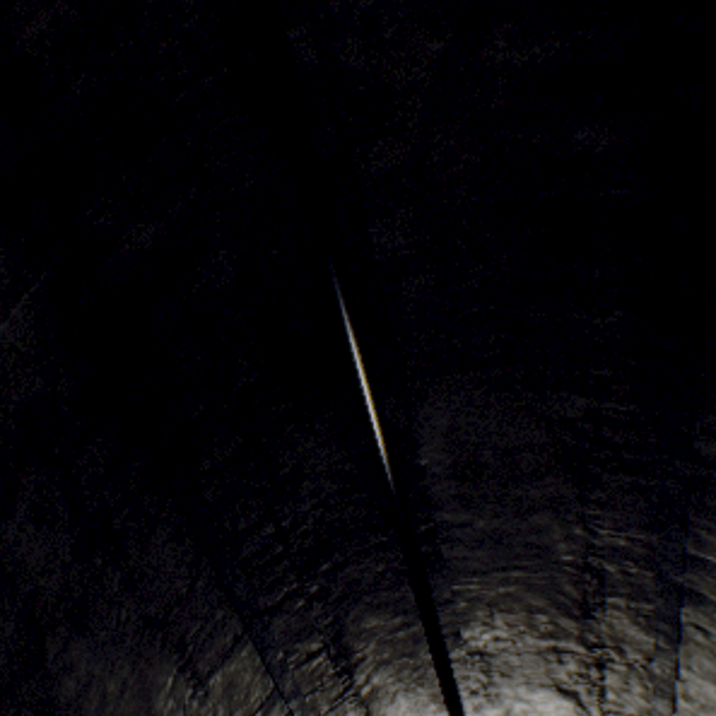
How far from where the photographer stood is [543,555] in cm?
173

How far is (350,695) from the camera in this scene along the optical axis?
189 centimetres

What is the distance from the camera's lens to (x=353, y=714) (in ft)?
6.36

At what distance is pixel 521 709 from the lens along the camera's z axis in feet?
6.91

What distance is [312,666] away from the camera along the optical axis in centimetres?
177
